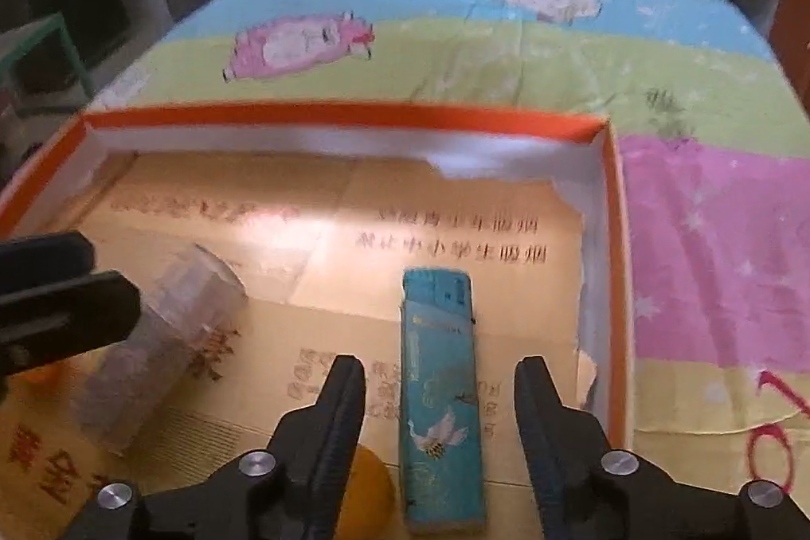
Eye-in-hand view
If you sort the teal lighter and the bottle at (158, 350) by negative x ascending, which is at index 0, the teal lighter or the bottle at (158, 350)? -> the teal lighter
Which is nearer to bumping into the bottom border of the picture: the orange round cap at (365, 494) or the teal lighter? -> the orange round cap
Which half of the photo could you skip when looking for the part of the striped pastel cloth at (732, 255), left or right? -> left
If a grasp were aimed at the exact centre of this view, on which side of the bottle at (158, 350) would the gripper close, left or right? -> right
